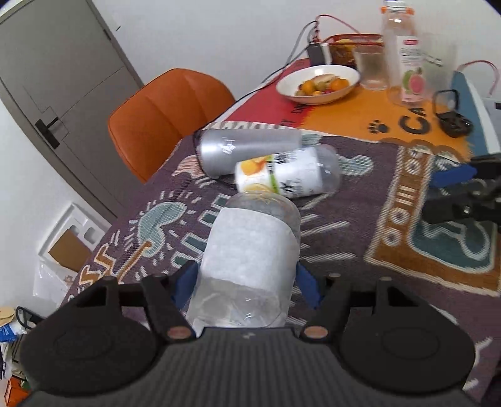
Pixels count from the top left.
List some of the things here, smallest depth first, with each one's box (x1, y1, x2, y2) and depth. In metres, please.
clear plastic bottle: [187, 191, 300, 335], 0.121 m
clear plastic bottle: [235, 144, 341, 199], 0.262 m
clear plastic bottle: [381, 0, 425, 107], 0.281 m
clear plastic cup: [352, 45, 388, 91], 0.389 m
orange fruit: [330, 78, 349, 91], 0.429 m
orange fruit: [301, 80, 316, 96], 0.464 m
white bowl: [276, 65, 360, 105], 0.511 m
red wire basket: [322, 33, 383, 67], 0.528 m
orange chair: [108, 69, 235, 182], 0.665 m
brown cardboard piece: [49, 229, 91, 272], 1.213 m

